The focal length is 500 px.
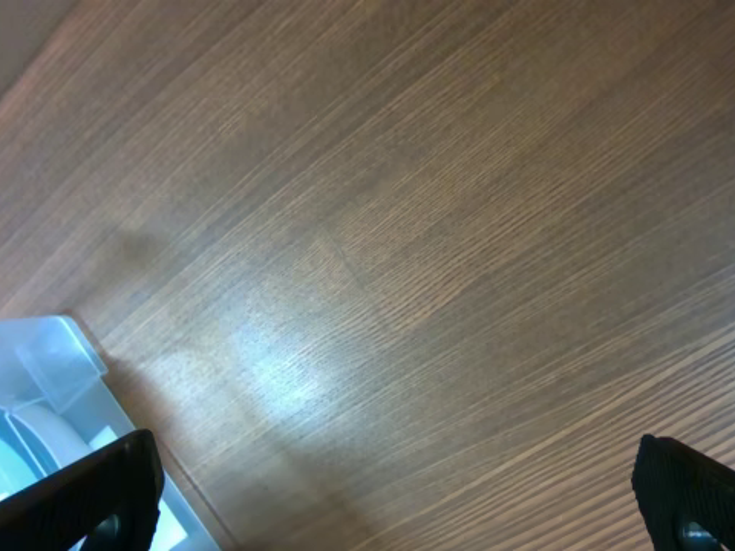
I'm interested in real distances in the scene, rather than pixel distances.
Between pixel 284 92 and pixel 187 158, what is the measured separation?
10.0 cm

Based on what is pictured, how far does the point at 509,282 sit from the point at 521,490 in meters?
0.153

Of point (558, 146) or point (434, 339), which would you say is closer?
point (558, 146)

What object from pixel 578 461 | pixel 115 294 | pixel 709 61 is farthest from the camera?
pixel 115 294

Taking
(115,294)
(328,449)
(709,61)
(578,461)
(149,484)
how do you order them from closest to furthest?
(149,484), (709,61), (578,461), (328,449), (115,294)

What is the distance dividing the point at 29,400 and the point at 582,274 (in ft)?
1.375

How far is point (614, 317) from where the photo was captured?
12.58 inches

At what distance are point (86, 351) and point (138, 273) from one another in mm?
93

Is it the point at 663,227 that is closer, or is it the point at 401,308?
the point at 663,227

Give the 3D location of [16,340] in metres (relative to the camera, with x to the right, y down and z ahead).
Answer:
(-0.281, 0.052, 0.423)

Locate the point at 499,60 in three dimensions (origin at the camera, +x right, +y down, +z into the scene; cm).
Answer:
(9.0, -14.6, 32.9)

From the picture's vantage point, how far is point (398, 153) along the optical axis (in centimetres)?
35.9

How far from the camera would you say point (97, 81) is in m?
0.443

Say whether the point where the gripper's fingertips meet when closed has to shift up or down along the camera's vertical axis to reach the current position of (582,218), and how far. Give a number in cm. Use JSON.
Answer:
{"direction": "up", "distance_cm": 7.3}

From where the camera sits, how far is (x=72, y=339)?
468mm

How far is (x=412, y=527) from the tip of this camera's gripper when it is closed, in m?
0.333

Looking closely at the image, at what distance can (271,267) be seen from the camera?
1.325ft

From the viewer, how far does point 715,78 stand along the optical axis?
0.286 meters

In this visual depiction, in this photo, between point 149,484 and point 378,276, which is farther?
point 378,276

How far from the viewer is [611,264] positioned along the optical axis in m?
0.317

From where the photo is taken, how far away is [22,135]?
0.477 meters

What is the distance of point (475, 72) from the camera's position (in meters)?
0.335

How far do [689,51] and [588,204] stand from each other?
0.362ft

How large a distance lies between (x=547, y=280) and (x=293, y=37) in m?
0.260

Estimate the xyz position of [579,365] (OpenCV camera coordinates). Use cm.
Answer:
(14.6, 6.2, 33.0)

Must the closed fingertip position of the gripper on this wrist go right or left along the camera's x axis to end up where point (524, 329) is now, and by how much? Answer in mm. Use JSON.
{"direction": "right", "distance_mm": 103}

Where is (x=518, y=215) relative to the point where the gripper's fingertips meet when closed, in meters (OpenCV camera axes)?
(0.096, -0.076, 0.240)
